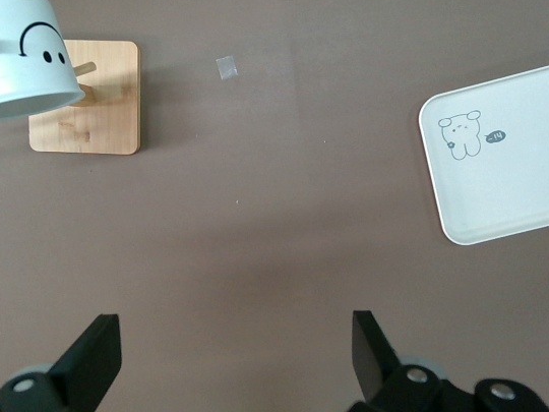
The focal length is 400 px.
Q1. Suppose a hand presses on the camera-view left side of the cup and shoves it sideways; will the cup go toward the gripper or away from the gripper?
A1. toward the gripper

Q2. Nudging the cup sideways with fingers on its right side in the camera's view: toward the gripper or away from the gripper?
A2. away from the gripper

